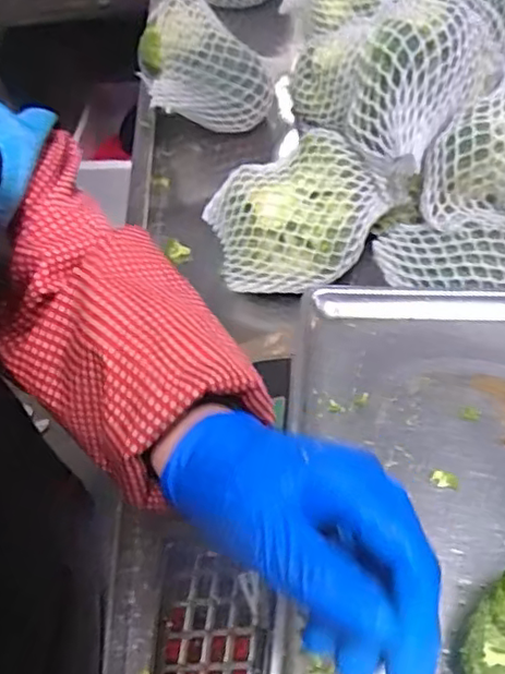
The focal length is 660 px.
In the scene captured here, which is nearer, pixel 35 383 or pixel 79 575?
pixel 35 383

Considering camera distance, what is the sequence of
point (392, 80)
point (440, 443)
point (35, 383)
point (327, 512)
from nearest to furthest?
point (327, 512) → point (35, 383) → point (440, 443) → point (392, 80)

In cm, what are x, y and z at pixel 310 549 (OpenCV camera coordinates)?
(2.1, 7.7, 23.2)

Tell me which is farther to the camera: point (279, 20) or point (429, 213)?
point (279, 20)

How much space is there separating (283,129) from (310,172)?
0.255m

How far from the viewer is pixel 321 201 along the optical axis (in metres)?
0.612

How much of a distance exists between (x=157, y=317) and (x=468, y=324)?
268 millimetres

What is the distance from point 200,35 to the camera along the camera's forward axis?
2.509ft

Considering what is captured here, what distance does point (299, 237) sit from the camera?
2.005 ft

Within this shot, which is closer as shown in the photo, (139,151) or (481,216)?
(481,216)

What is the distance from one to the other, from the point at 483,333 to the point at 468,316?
17 millimetres

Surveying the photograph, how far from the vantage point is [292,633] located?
375 millimetres

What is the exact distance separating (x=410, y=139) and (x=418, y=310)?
14.7cm

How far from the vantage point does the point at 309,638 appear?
26.4 cm

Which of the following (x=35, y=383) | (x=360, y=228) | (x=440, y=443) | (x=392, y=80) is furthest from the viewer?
(x=360, y=228)

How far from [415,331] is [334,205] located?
0.165 meters

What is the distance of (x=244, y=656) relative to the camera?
0.407 metres

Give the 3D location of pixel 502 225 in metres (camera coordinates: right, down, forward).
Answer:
(0.210, -0.093, 0.545)

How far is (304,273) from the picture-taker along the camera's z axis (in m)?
0.619

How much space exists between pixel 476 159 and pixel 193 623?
0.419 metres

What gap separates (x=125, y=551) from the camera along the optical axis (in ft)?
1.751

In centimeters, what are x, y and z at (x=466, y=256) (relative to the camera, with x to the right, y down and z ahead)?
(17.8, -6.6, 54.1)

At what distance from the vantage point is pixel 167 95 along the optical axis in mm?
781
